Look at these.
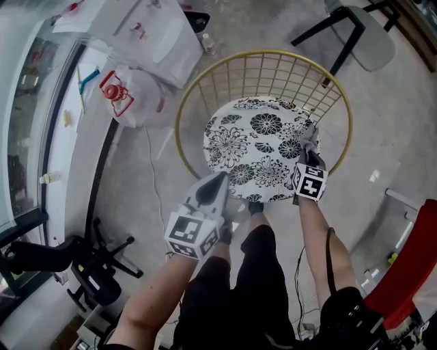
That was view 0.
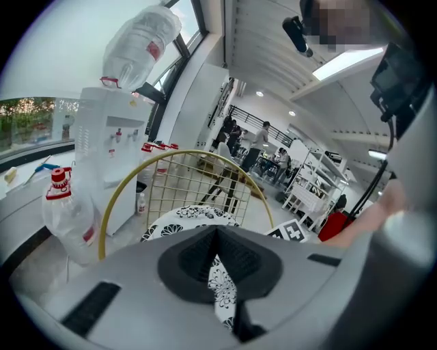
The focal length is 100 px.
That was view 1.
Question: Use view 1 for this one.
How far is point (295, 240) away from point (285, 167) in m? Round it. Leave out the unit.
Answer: 4.14

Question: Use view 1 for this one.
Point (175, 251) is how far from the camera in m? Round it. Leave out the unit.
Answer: 0.06

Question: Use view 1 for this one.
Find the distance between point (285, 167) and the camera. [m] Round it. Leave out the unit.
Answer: 3.50

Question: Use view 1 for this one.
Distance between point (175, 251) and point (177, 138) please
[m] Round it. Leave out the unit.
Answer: 1.62

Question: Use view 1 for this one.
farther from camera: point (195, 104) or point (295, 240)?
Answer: point (195, 104)

